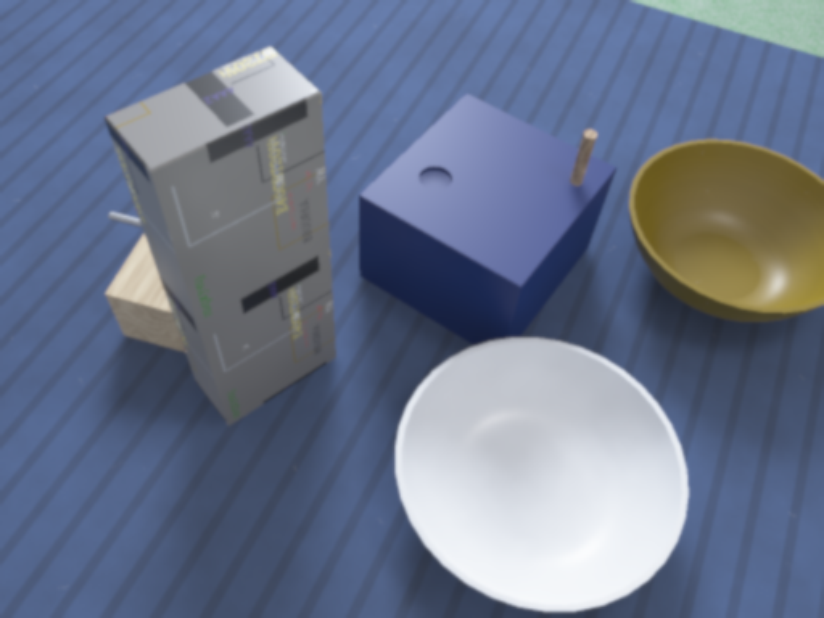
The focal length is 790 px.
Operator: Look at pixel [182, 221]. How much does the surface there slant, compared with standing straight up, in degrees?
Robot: 0
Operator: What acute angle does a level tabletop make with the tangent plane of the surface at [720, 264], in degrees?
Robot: 0
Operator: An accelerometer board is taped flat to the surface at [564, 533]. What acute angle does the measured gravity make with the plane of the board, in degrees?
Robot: 90
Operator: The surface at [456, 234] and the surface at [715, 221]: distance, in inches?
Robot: 8.6
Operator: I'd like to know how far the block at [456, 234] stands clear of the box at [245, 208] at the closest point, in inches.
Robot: 1.9
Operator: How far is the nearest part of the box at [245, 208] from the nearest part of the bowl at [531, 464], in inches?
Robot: 2.4
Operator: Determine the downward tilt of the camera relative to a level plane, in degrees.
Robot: 55
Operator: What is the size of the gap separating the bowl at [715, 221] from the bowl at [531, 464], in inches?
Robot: 2.6
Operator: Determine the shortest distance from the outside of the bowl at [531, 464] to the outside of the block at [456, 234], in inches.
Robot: 0.2
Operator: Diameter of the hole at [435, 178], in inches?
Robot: 0.8
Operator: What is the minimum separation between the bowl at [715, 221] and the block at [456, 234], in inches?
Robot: 0.6
